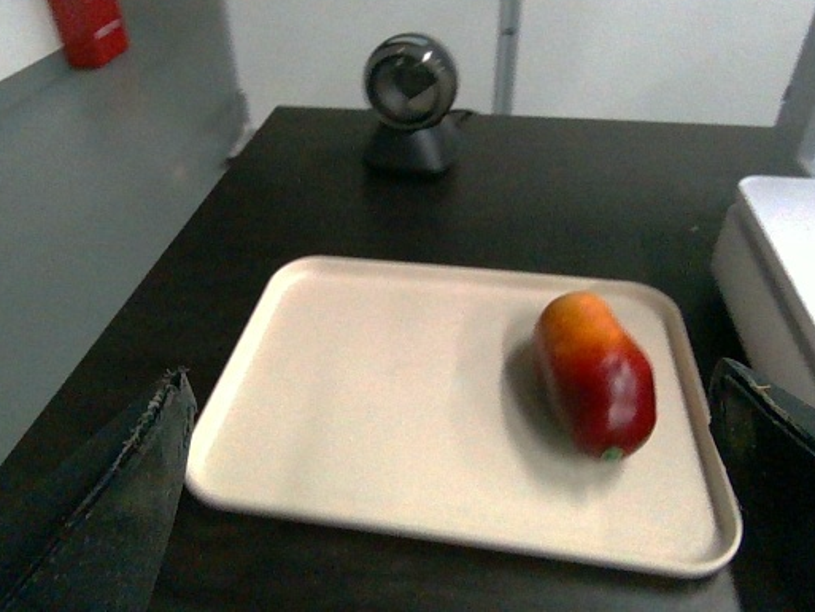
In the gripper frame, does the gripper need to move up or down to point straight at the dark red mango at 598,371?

Down.

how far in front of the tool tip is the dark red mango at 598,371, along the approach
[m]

Approximately 0.193 m.

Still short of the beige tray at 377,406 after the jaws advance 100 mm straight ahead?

Yep.

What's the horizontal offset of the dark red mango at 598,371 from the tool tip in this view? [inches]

Right by 4.2 in.

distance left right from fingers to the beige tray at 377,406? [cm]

Left by 1.7 cm.

